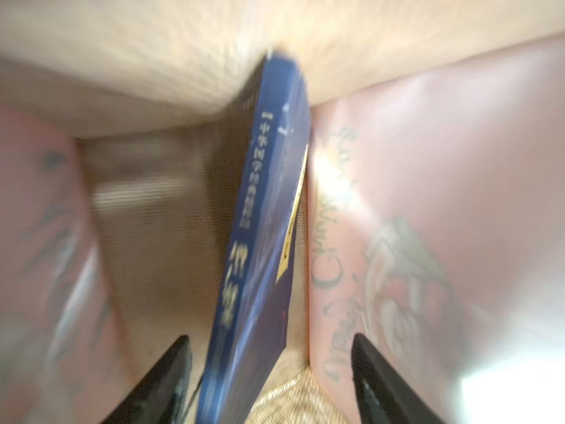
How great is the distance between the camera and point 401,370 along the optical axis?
0.472 ft

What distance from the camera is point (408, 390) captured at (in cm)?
6.9

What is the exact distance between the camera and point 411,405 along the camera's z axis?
0.208 feet

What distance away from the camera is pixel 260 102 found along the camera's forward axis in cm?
7.7

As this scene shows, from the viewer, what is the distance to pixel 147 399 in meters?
0.063

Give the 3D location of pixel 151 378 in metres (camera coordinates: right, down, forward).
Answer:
(-0.040, 0.047, 0.069)

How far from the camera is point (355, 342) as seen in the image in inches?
3.60

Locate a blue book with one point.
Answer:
(261,220)

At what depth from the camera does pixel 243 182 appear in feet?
0.268

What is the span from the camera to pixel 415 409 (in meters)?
0.062
